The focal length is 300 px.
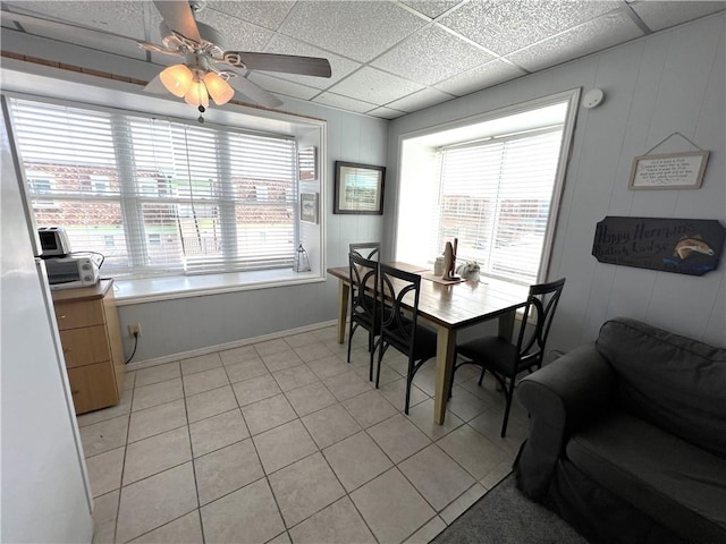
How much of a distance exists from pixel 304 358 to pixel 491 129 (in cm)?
267

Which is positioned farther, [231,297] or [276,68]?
[231,297]

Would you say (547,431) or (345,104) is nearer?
(547,431)

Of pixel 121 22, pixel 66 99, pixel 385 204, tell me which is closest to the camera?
pixel 121 22

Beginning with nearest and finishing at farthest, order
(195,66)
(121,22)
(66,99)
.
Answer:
(195,66)
(121,22)
(66,99)

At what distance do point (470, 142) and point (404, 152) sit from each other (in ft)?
2.22

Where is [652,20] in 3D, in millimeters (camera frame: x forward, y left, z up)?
(1504, -1460, 1266)

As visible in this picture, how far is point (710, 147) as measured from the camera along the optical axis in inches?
58.2

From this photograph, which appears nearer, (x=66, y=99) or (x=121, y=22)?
(x=121, y=22)

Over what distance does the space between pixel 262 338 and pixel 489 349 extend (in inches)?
84.6

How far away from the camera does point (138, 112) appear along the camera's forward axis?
2.50 m

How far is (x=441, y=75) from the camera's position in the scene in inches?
86.2

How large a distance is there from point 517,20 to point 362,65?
38.0 inches

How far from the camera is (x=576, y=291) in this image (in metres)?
2.03

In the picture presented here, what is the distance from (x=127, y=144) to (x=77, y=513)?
2602 mm

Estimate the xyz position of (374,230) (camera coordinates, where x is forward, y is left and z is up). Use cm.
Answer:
(361, -14, 50)

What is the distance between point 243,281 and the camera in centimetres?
295

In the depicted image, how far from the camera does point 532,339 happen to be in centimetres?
188

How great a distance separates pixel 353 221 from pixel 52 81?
2493mm

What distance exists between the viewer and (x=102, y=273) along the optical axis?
264 centimetres

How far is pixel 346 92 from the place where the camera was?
2564mm

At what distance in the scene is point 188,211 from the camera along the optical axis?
2.87 m

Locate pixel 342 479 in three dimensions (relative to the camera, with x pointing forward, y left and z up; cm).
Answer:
(158, 11, -110)
